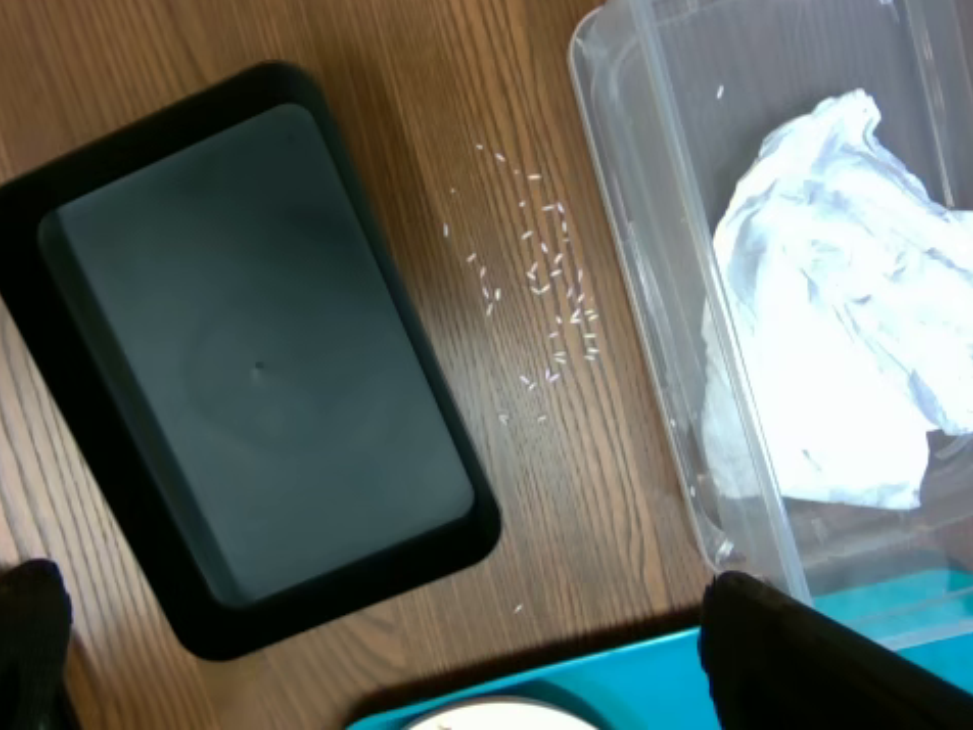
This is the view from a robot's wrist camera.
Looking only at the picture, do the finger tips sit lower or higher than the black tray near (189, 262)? lower
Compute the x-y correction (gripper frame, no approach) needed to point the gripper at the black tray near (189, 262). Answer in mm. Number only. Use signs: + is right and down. -110, 38
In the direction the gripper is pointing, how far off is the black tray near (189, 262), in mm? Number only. 281
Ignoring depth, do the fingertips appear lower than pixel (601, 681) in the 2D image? no
